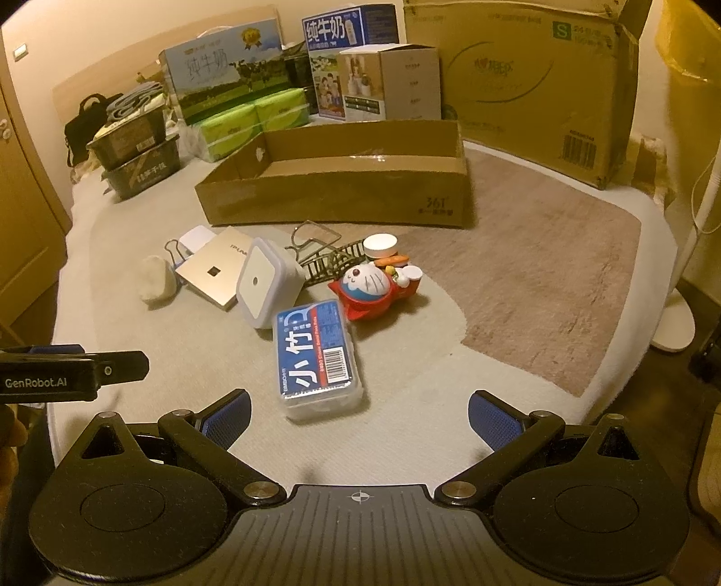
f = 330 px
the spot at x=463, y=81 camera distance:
46.5 cm
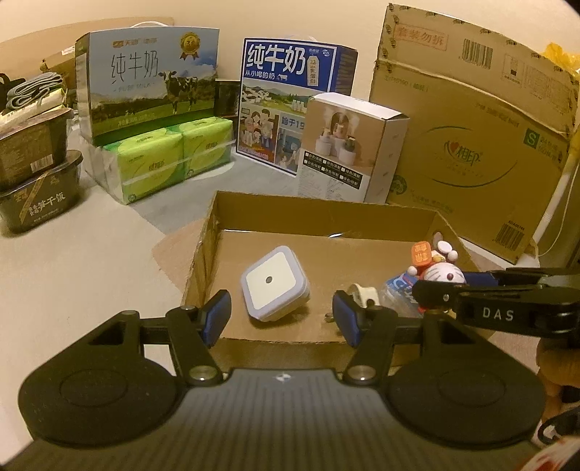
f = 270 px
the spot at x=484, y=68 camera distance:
29.2 cm
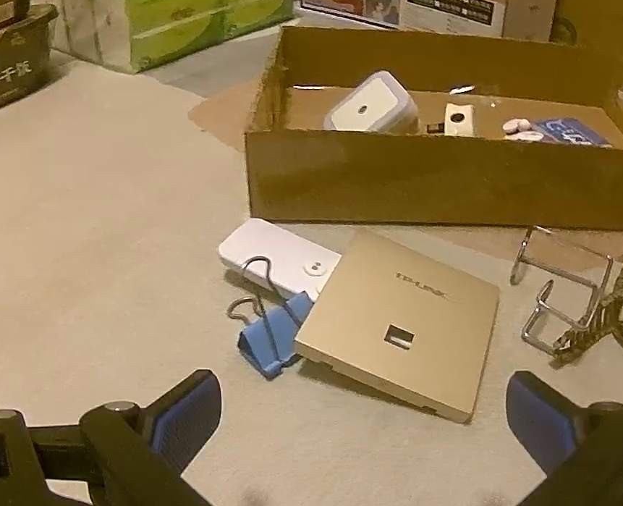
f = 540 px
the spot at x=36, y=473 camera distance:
7.0 cm
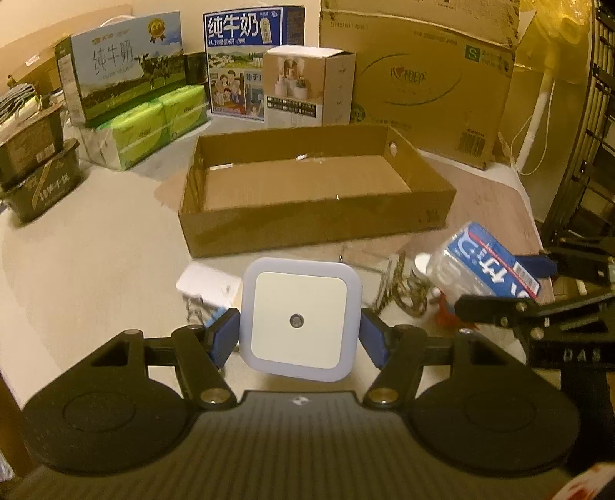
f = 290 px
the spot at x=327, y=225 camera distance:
31.9 cm
